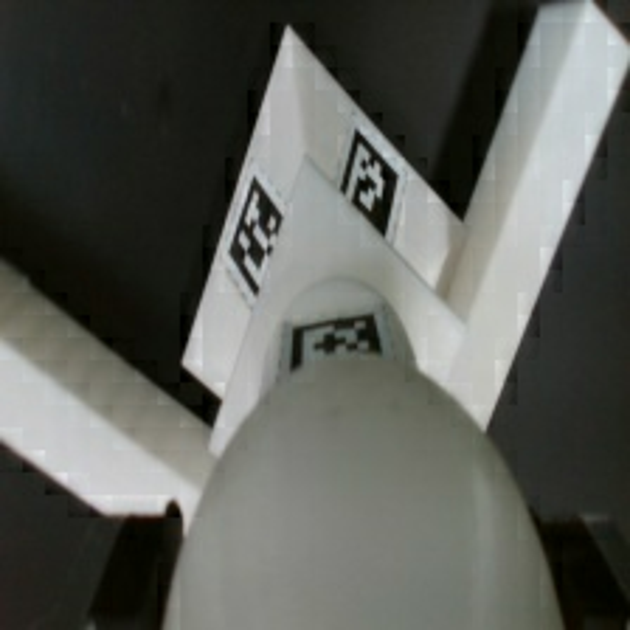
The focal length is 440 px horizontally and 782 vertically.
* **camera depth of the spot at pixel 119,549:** 8.3 cm
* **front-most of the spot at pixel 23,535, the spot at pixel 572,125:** The spot at pixel 572,125
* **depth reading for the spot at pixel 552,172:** 15.4 cm
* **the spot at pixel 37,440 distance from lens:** 15.5 cm
